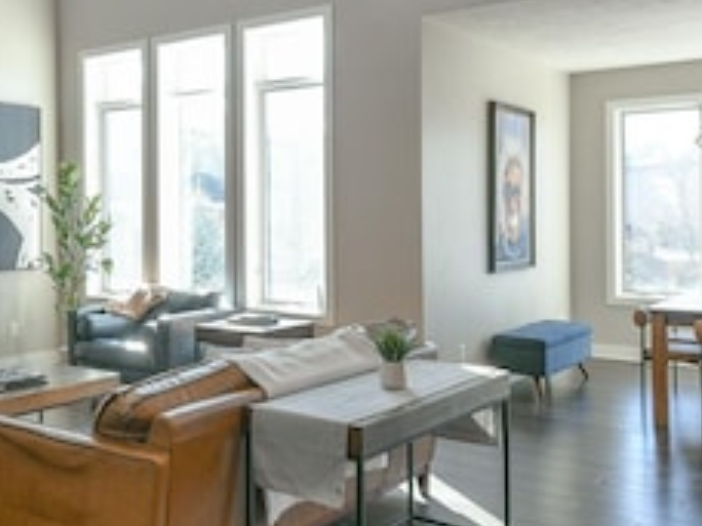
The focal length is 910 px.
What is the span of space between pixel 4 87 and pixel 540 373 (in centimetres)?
486

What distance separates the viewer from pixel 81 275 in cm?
769

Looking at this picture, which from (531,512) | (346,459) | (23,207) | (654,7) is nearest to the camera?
(346,459)

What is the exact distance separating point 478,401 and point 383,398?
50cm

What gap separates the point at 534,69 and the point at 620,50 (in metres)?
0.71

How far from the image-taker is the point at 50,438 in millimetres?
2924

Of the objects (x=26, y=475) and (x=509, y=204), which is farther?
(x=509, y=204)

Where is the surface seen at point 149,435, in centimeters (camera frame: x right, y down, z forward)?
(-64, 53, 279)

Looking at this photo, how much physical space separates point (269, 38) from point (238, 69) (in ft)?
1.14

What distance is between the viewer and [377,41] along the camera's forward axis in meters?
6.51

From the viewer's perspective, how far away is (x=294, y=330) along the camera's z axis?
6520mm

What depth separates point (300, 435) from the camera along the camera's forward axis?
3.00 m

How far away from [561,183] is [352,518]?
5.47 meters

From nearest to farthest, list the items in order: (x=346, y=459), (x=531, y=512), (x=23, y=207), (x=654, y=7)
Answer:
(x=346, y=459) < (x=531, y=512) < (x=654, y=7) < (x=23, y=207)

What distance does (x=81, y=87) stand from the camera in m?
7.82

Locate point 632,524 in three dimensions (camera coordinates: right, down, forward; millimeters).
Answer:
(1159, 1116, 4311)

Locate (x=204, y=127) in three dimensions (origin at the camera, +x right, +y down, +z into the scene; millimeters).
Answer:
(-1254, -1143, 7513)

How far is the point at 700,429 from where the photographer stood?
610cm

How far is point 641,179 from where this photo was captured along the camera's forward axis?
347 inches

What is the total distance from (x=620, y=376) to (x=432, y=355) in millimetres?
4111

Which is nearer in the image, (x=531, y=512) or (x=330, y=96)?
(x=531, y=512)

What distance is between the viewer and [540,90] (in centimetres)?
839
